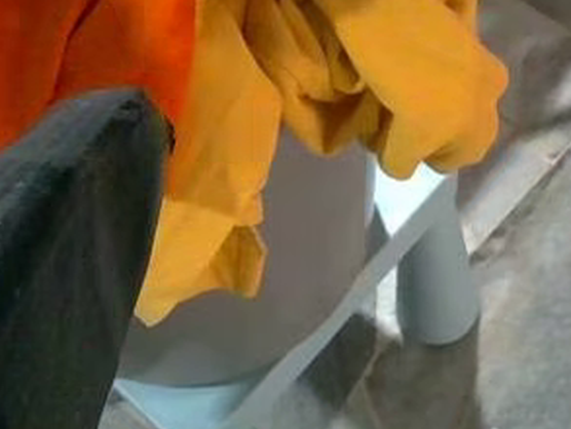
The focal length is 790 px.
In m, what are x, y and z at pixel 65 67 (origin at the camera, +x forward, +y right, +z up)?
(0.242, -0.065, 0.044)

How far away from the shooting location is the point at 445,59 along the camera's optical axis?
25.9cm

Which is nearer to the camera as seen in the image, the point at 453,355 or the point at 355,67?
the point at 355,67

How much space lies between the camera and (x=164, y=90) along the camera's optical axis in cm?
23.2

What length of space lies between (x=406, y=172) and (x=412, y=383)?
573 mm

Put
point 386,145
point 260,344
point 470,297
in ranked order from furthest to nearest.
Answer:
point 470,297 → point 260,344 → point 386,145

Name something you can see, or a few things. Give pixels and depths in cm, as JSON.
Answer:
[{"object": "yellow cloth", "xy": [357, 43], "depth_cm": 25.7}]

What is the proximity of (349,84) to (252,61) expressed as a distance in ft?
0.128

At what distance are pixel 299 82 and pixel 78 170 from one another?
0.201 m

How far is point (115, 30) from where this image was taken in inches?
9.22

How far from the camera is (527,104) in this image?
3.222 feet

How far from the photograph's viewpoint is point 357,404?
2.687 feet

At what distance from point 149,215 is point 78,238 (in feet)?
0.080

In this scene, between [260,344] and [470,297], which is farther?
[470,297]

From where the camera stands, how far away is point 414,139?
0.887ft

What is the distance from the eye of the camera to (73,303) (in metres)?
0.078

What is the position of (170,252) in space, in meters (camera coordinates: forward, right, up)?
(0.251, -0.034, -0.011)

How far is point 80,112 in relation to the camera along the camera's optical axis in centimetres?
9.1
